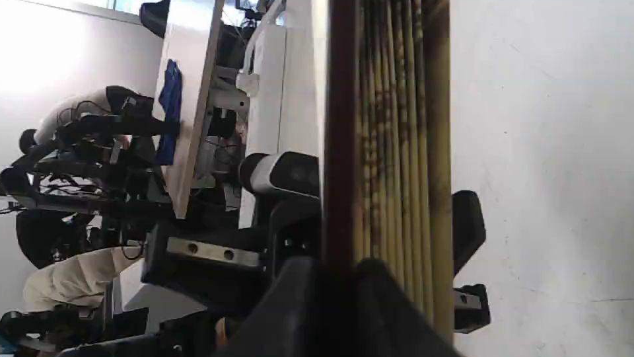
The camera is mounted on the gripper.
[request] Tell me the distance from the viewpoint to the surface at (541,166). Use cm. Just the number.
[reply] 34.1
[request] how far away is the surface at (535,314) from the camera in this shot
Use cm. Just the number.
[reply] 33.2
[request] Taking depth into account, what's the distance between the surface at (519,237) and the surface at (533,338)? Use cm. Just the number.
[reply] 5.7
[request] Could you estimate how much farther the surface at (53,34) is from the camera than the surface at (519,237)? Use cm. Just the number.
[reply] 395.7
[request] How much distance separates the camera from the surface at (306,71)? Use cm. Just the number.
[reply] 76.4
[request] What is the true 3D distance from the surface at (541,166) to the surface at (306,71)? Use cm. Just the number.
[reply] 46.4
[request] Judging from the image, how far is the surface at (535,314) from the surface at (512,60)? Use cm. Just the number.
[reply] 15.5
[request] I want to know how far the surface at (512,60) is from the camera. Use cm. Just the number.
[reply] 37.6
